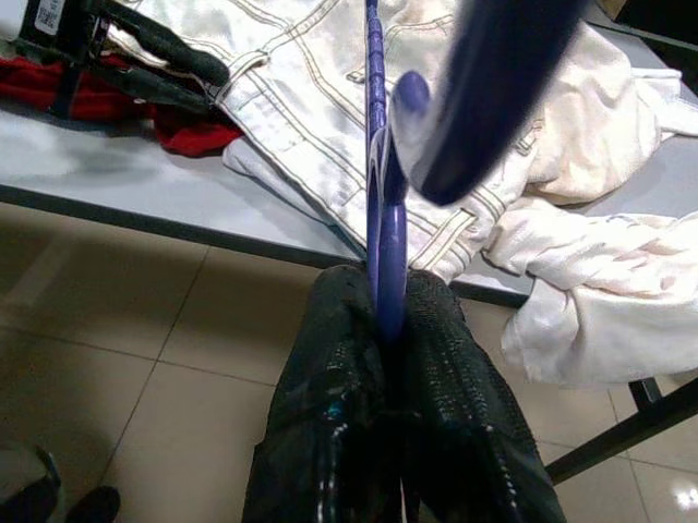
[request] Please tell me the depth of the spot at column 551, row 175 as seen from the camera.
a: 321 mm
b: 451 mm
[reply] a
[request] Please tell me the depth of the spot at column 200, row 121 as seen from the camera.
a: 315 mm
b: 966 mm
c: 179 mm
d: 551 mm
[reply] a
[request] Please tell me the depth of the spot at column 56, row 342 as seen from the camera.
a: 8225 mm
b: 3924 mm
c: 893 mm
d: 1872 mm
[reply] c
